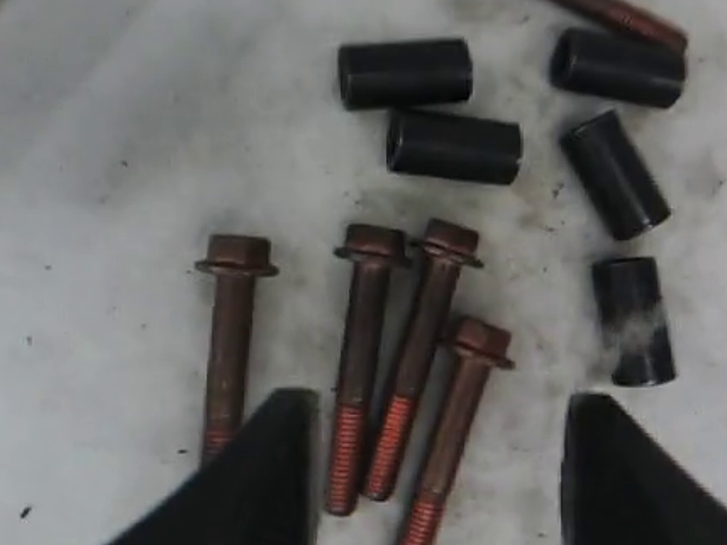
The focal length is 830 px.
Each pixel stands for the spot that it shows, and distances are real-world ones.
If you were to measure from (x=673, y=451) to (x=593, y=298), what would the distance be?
0.050 meters

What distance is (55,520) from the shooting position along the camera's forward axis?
0.219 m

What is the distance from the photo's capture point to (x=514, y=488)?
23.6cm

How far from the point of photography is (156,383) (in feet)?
0.730

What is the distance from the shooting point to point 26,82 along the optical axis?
8.62 inches

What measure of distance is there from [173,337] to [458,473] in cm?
8.5

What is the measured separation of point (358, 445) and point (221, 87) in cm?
10.2

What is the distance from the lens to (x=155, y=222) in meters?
0.223

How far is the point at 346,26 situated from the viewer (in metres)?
0.231

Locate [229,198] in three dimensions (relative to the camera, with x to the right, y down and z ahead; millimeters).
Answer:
(-36, -20, 226)

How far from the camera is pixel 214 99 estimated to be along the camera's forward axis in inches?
8.88

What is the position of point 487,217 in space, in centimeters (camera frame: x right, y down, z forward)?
(3.5, -1.6, 23.6)

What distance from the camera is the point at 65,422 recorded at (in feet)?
0.719

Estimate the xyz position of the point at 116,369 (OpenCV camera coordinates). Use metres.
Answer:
(-0.062, 0.024, 0.221)

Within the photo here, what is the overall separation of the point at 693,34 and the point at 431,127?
93 millimetres

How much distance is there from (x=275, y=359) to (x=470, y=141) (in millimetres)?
78

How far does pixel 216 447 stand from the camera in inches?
8.61

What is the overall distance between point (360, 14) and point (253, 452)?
16.4 cm
